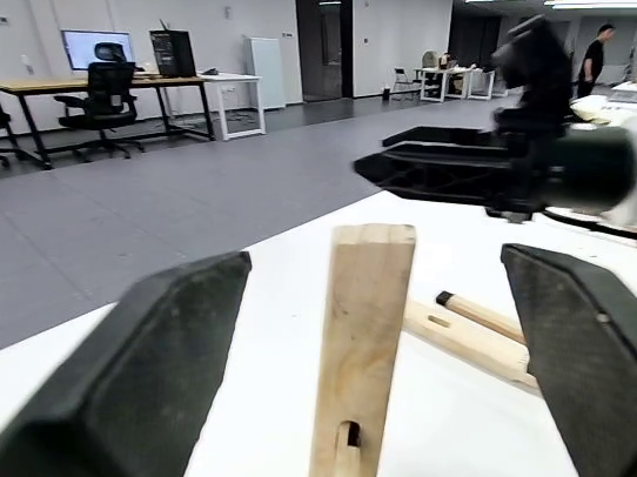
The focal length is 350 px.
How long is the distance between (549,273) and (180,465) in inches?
3.24

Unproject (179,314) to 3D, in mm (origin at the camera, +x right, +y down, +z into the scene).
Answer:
(-26, 14, 70)

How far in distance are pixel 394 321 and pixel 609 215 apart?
0.16 m

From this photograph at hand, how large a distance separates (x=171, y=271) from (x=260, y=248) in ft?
1.59

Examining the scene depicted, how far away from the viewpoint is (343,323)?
0.12m

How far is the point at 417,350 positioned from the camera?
35.3 centimetres

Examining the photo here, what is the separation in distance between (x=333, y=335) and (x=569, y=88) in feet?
0.61

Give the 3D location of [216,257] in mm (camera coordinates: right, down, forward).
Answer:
(-24, 5, 88)

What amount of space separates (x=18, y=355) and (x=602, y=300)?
0.49 m

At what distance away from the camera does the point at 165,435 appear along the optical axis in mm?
67

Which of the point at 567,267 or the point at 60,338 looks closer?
the point at 567,267

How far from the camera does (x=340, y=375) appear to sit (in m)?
0.12

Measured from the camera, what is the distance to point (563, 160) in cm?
17.7

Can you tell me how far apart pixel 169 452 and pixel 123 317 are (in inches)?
1.03

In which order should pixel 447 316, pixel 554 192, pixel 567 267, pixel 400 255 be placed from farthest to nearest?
1. pixel 447 316
2. pixel 554 192
3. pixel 400 255
4. pixel 567 267

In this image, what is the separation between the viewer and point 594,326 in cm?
5.7

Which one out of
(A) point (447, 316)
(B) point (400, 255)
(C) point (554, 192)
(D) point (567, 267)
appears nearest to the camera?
(D) point (567, 267)

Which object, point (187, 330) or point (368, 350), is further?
point (368, 350)

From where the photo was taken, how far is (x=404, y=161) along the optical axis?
0.20 metres

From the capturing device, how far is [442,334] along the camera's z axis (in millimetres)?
348

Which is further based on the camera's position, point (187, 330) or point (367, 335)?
point (367, 335)

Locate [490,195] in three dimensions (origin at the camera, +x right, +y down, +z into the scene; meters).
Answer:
(0.096, -0.024, 0.189)

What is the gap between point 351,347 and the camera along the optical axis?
0.388ft
